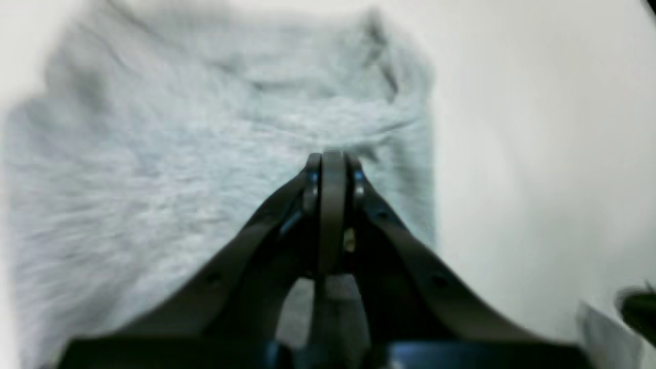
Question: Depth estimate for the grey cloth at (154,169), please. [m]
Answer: 0.186m

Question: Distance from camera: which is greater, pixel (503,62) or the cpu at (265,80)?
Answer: not found

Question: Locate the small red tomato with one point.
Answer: not in this picture

